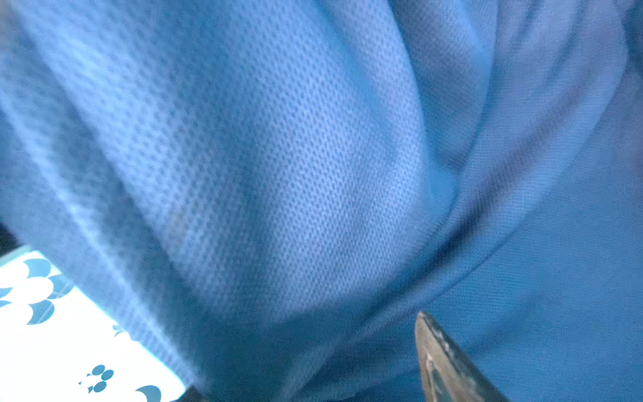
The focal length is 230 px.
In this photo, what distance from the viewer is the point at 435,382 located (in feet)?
0.293

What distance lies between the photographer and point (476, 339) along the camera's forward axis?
0.130 meters

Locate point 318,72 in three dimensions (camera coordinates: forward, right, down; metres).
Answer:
(0.058, -0.004, -0.030)

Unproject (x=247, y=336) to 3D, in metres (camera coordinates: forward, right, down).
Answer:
(0.079, -0.030, 0.046)

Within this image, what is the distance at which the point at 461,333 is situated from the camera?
0.423ft

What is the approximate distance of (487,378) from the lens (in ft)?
0.206

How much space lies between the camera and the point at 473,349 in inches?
5.14

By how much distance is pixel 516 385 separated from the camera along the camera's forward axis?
128 mm

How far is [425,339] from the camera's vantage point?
94 millimetres

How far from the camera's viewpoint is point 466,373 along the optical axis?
0.069 metres

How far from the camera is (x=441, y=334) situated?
0.276 ft

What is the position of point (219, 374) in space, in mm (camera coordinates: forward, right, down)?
(68, -35, 50)
